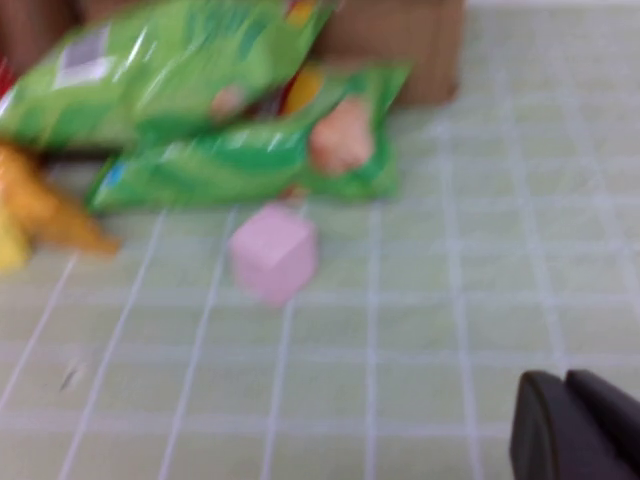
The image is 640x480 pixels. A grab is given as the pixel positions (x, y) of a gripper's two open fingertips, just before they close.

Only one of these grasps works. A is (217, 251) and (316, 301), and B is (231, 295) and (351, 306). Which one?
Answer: A

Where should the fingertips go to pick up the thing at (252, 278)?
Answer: [[219, 262], [332, 269]]

